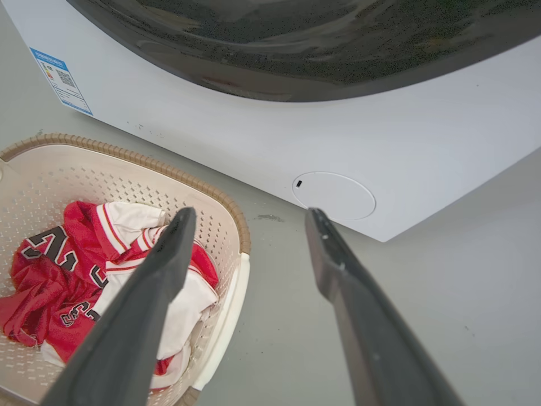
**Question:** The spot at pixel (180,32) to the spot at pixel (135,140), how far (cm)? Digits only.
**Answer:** 32

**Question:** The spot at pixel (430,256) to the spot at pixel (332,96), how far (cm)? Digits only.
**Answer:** 39

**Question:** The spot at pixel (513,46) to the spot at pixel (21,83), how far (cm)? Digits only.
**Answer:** 78

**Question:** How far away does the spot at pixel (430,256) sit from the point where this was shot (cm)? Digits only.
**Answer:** 51

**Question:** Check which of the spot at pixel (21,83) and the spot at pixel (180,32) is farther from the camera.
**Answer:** spot at pixel (21,83)

